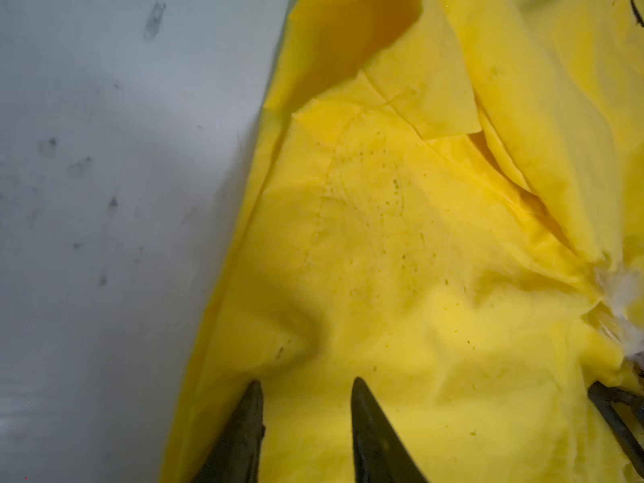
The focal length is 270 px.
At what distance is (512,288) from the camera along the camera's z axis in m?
0.157

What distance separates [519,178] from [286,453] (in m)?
0.168

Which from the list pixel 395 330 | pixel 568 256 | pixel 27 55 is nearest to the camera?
pixel 27 55

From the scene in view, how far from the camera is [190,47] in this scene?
78 millimetres

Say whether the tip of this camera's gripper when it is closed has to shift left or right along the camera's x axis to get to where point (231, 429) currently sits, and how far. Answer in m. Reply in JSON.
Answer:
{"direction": "left", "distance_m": 0.017}

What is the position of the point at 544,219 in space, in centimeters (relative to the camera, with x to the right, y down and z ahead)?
(13.5, -1.3, 17.4)

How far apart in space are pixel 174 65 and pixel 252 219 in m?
0.048

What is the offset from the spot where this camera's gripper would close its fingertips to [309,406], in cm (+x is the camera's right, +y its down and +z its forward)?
(0.2, 0.7, 0.5)

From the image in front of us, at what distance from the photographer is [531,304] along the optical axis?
0.529 ft

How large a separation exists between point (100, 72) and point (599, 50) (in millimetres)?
296

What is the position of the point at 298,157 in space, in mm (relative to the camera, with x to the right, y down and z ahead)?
(-9, -28, 96)

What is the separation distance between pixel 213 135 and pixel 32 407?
0.081 m

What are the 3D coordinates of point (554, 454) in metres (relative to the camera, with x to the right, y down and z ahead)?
(0.159, 0.137, 0.201)

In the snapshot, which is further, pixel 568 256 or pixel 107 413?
pixel 568 256

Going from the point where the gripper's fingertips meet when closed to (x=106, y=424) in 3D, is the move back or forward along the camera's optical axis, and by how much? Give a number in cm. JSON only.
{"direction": "back", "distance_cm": 2.3}

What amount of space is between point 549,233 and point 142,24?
0.224 meters

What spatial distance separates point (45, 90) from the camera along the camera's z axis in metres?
0.061

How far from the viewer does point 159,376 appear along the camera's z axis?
3.07 inches

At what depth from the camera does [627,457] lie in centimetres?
26.7

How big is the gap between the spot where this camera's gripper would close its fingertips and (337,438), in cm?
2.8

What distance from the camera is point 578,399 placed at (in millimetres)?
230

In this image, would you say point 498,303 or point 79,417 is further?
point 498,303

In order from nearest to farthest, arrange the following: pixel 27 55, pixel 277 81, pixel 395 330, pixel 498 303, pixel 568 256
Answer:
1. pixel 27 55
2. pixel 277 81
3. pixel 395 330
4. pixel 498 303
5. pixel 568 256

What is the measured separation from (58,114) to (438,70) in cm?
12.0

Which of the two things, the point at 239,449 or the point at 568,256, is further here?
the point at 568,256

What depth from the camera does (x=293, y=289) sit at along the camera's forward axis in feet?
0.322

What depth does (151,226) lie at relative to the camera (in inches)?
2.95
